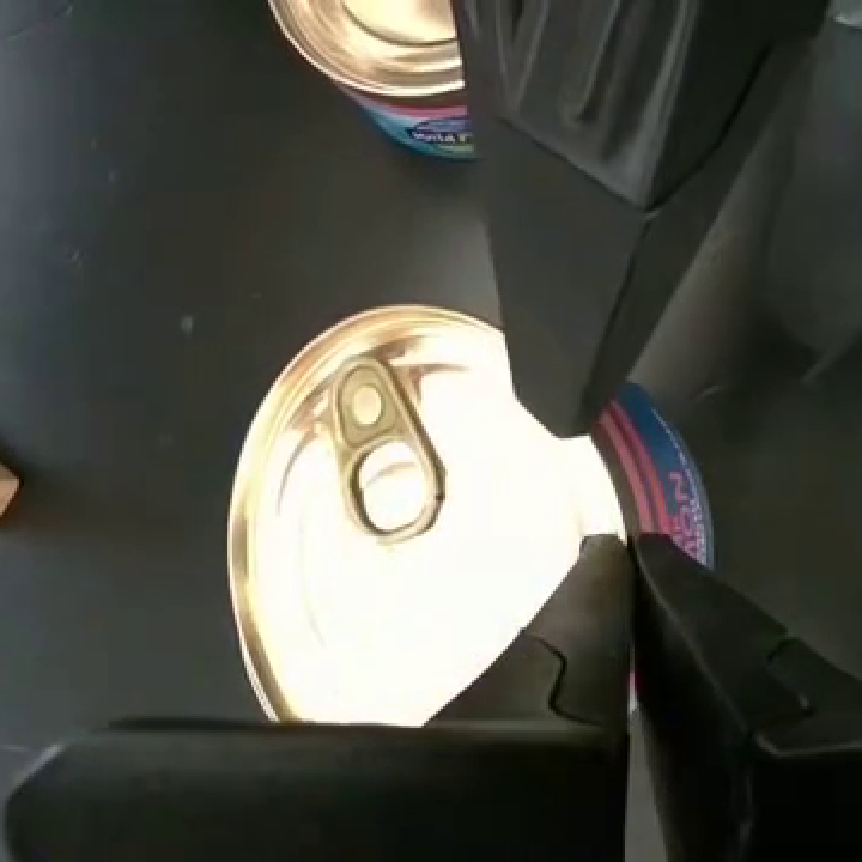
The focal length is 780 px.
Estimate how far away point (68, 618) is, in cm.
23.1
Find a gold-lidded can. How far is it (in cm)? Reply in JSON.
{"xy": [420, 506], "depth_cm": 11.2}
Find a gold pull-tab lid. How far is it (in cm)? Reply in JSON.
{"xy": [377, 420], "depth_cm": 11.4}
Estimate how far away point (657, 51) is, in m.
0.061
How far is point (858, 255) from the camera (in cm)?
12.1
